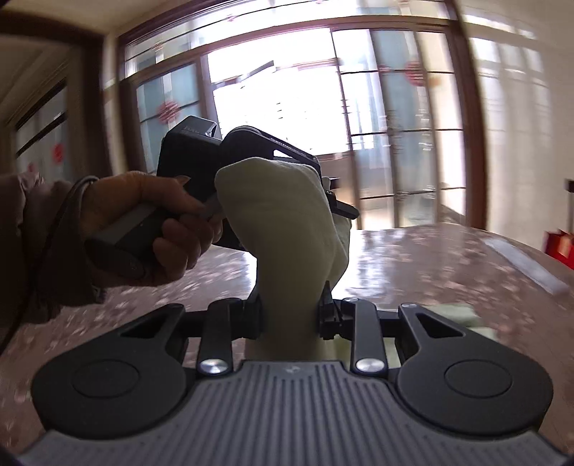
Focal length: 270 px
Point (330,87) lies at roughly 2.21 m from the camera.
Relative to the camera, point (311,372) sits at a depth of 0.05 m.
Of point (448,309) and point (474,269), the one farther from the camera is point (474,269).
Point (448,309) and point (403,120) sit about 2.24 m from each other.
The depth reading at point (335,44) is 2.01 m.
